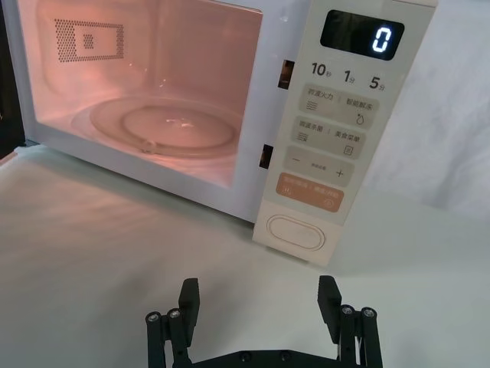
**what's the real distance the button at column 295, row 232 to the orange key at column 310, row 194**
Around 4.5 centimeters, point to point.

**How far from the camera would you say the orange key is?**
Maybe 27.4 centimeters.

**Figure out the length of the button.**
Estimated 5.8 centimeters.

